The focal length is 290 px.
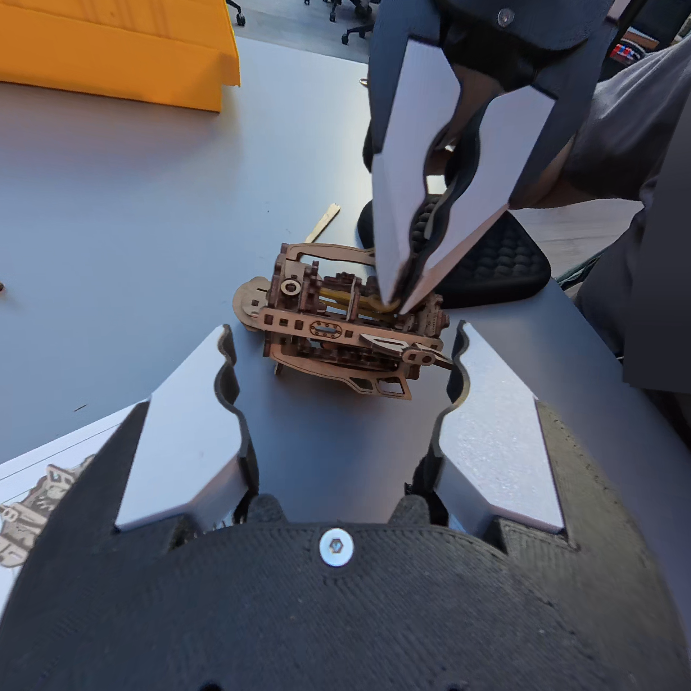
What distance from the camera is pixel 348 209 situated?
0.272m

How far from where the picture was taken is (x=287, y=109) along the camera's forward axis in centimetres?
33.5

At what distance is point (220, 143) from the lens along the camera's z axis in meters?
0.273

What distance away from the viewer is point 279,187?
0.262 metres

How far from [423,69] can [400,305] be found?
9.1cm

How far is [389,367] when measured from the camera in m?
0.144

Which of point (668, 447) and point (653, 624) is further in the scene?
point (668, 447)

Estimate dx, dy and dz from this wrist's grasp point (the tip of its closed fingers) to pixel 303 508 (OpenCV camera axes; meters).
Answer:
(-0.020, 0.095, -0.009)

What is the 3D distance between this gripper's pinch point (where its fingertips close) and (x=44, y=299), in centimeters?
16.8

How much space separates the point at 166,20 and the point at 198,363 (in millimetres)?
306

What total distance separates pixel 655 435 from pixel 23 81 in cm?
58.5

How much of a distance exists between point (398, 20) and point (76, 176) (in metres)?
0.238

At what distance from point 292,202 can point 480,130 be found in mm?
178

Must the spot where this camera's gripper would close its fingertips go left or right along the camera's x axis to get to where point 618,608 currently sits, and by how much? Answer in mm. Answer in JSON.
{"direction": "right", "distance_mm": 44}

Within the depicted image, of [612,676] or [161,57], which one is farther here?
[161,57]

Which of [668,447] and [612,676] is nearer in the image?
[612,676]

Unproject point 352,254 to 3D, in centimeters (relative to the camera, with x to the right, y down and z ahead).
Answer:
(0.3, -4.6, 14.6)

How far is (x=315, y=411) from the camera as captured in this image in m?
0.169

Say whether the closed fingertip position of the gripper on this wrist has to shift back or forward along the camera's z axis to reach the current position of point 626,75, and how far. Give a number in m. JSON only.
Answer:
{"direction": "forward", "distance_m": 0.120}

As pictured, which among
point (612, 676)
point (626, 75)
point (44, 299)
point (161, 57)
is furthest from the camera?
point (626, 75)

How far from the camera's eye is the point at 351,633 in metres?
0.041

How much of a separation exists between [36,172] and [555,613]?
336 millimetres

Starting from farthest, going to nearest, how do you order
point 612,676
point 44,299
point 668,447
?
1. point 668,447
2. point 44,299
3. point 612,676

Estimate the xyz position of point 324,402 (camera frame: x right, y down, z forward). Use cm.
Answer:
(-1.3, 3.4, 17.4)

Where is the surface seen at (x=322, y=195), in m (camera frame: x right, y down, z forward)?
(-0.022, -0.141, 0.272)

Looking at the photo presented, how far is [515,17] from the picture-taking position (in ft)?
0.351

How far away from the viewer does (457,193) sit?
12.1 centimetres
